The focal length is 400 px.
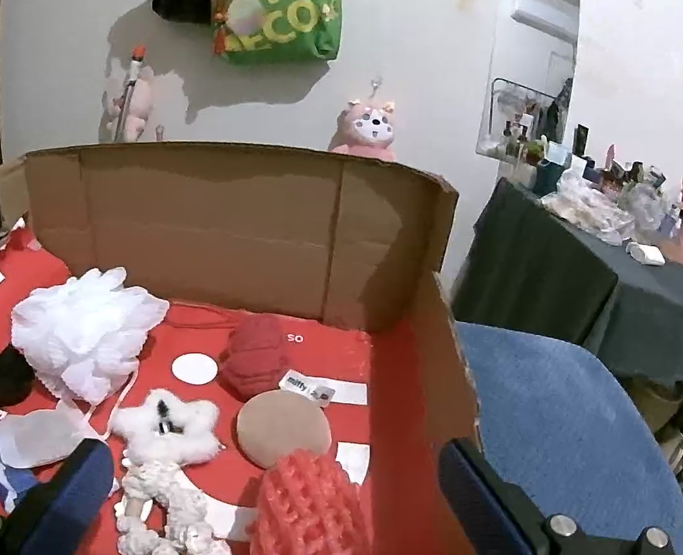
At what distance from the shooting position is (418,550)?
0.15 m

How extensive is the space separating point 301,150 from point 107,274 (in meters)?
0.16

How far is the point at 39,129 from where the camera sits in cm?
108.1

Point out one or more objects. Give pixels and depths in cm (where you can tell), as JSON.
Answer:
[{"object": "open cardboard box", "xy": [457, 397], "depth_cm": 17.9}, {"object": "dark red yarn ball", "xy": [256, 355], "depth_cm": 24.0}, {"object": "dark-clothed table", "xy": [660, 294]}, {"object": "white mesh bath puff", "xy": [87, 327]}, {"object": "black fabric wad", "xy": [5, 376], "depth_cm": 17.5}]

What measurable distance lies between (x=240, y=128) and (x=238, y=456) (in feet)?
3.64

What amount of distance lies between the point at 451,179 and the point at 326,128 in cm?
41.2

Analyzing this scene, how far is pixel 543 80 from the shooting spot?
10.766 feet

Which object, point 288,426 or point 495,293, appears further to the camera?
point 495,293

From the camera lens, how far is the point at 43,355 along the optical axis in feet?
0.57

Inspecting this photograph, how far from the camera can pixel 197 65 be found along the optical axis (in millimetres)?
1025

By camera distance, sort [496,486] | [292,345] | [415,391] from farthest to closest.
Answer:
[292,345] → [415,391] → [496,486]

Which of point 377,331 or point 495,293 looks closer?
point 377,331

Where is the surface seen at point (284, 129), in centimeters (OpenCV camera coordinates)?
(-15.7, -44.9, 112.5)

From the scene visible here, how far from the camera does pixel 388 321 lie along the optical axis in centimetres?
31.9

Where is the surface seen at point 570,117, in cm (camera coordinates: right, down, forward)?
(76.1, -53.4, 105.3)

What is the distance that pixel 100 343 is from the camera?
0.611 ft

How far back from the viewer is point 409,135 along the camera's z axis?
1127 mm

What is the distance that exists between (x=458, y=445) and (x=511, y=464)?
0.17 m
